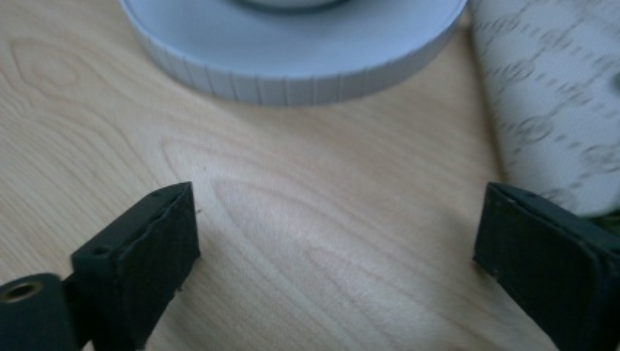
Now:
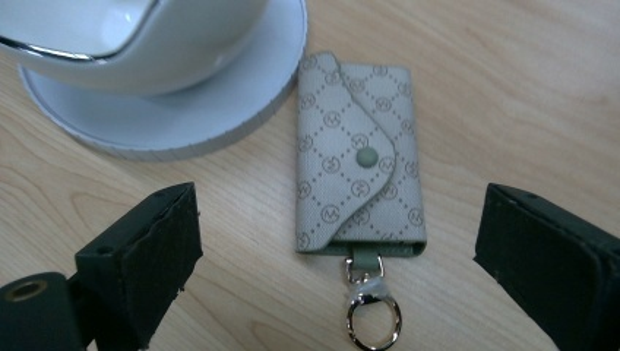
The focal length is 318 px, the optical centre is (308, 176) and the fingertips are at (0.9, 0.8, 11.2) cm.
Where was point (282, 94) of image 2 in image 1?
[445, 34]
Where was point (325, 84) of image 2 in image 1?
[529, 3]
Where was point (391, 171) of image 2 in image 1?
out of view
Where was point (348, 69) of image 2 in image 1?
out of view
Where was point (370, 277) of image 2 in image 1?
out of view
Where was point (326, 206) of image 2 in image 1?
[592, 148]
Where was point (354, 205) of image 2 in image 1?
out of view
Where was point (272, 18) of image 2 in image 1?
out of view
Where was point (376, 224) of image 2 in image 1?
out of view
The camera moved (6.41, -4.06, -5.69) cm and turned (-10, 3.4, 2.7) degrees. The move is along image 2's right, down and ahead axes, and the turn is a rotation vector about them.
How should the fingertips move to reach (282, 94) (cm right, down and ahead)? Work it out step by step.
In image 1: (445, 34)
Lens distortion: small
Without the rotation = (445, 34) rotated by (10, -3.4, -2.7) degrees = (427, -41)
Shift in x = 427 − 282 = 145 px
Pixels from centre = 427 − 308 = 119 px
Depth = (focal length × move right − pixels from centre × move ahead) / shift = (318 × 6.41 − 119 × (-5.69)) / 145 = (2038.38 − (-677.11)) / 145 = 2715.49 / 145 = 18.7 cm
Right of the camera = (x − centre x) × depth / focal length = (282 − 308) × 18.7 / 318 = -1.5 cm
Down from the camera = (y − centre y) × depth / focal length = (94 − 176) × 18.7 / 318 = -4.8 cm
Offset = (right, down, depth) − fingertips = (-1.5, -4.8, 18.7) − (0.9, 0.8, 11.2) = (-2.4, -5.6, 7.5) cm
Between the fingers? no
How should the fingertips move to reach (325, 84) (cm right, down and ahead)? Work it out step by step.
In image 1: (529, 3)
Lens distortion: small
Without the rotation = (529, 3) rotated by (10, -3.4, -2.7) degrees = (517, -79)
Shift in x = 517 − 325 = 192 px
Pixels from centre = 517 − 308 = 209 px
Depth = (focal length × move right − pixels from centre × move ahead) / shift = (318 × 6.41 − 209 × (-5.69)) / 192 = (2038.38 − (-1189.21)) / 192 = 3227.59 / 192 = 16.8 cm
Right of the camera = (x − centre x) × depth / focal length = (325 − 308) × 16.8 / 318 = 0.9 cm
Down from the camera = (y − centre y) × depth / focal length = (84 − 176) × 16.8 / 318 = -4.9 cm
Offset = (right, down, depth) − fingertips = (0.9, -4.9, 16.8) − (0.9, 0.8, 11.2) = (0.0, -5.7, 5.6) cm
Between the fingers? no
